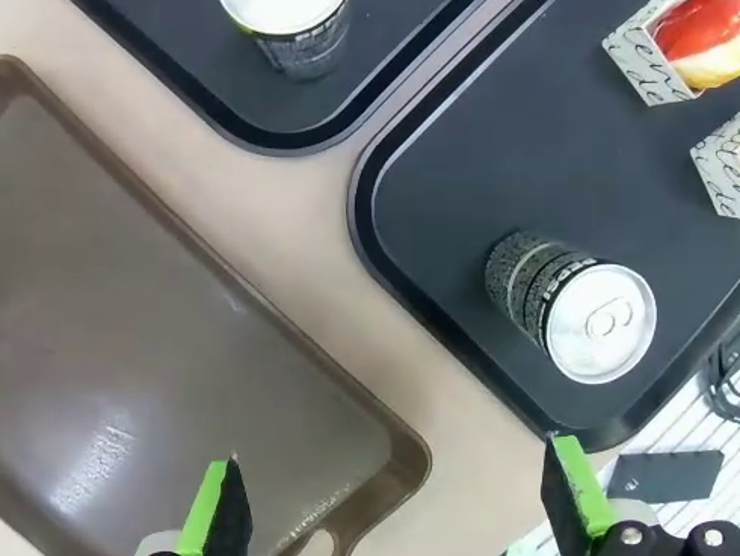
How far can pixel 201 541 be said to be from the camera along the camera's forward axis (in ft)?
0.314

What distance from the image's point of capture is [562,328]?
0.702 feet

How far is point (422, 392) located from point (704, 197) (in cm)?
23.5

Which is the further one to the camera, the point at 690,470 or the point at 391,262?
the point at 690,470

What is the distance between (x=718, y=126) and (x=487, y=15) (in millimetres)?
177

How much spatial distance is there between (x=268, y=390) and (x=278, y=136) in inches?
6.15

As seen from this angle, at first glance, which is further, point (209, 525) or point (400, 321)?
point (400, 321)

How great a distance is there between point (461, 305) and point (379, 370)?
6.5 centimetres

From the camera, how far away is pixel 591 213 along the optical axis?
32.3 cm

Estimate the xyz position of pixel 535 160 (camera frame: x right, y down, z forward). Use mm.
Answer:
(99, -71, 315)

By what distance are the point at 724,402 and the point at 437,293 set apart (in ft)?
1.358

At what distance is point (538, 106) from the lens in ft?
1.010

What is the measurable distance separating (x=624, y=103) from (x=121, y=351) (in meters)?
0.358

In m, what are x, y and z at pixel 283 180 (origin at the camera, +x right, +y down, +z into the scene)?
(-0.050, -0.057, 0.312)

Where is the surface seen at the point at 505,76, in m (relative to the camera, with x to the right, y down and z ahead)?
(0.080, -0.119, 0.303)

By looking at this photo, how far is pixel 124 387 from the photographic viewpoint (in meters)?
0.333

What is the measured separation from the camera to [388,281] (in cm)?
31.9

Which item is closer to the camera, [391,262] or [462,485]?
[391,262]

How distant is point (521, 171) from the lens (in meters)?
0.316

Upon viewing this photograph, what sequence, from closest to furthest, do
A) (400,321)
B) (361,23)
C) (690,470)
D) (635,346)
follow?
(635,346), (361,23), (400,321), (690,470)

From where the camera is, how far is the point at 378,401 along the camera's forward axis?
0.337 meters

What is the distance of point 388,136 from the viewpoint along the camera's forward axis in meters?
0.308

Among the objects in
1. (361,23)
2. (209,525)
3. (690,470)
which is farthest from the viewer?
(690,470)
